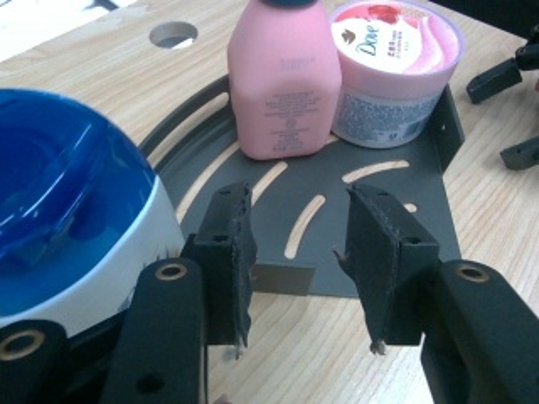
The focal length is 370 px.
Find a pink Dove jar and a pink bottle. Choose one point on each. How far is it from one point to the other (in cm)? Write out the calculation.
Pink Dove jar: at (398, 42), depth ≈ 25.0 cm
Pink bottle: at (282, 54), depth ≈ 20.6 cm
Gap in the image plane ≈ 8.6 cm
Depth gap = 25.0 - 20.6 = 4.4 cm
Total distance = sqrt(gap in the image plane^2 + depth gap^2) = sqrt(8.6^2 + 4.4^2) = 9.7 cm
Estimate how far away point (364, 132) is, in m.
0.274
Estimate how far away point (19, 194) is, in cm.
6.2
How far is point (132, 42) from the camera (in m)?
0.368
